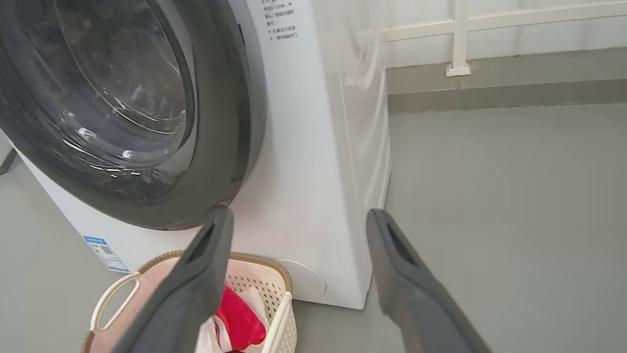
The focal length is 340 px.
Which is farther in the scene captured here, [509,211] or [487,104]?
[487,104]

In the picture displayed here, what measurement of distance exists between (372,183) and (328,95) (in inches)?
12.30

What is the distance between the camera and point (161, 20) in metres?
0.337

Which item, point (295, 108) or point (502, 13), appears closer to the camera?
point (295, 108)

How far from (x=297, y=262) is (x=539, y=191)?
0.603 m

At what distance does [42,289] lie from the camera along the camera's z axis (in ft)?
2.670

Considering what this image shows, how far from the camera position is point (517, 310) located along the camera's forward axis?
22.23 inches

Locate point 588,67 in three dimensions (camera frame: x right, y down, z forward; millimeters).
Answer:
(855, -339, 1102)

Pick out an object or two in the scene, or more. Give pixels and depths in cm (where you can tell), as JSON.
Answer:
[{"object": "white railing", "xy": [537, 19], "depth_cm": 112.2}, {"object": "door", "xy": [90, 68], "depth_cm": 49.8}, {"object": "basket", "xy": [110, 301]}]

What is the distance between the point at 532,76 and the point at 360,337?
1009mm

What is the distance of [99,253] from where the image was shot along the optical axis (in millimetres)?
740

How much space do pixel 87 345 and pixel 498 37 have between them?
4.911 ft

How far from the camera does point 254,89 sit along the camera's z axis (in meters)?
0.356

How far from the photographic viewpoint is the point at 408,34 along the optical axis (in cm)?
123.2

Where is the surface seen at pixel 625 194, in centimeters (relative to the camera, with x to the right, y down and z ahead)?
(65.9, 3.9, 73.6)

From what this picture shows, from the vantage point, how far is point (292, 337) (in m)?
0.503

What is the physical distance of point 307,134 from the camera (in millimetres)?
400

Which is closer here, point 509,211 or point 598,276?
point 598,276
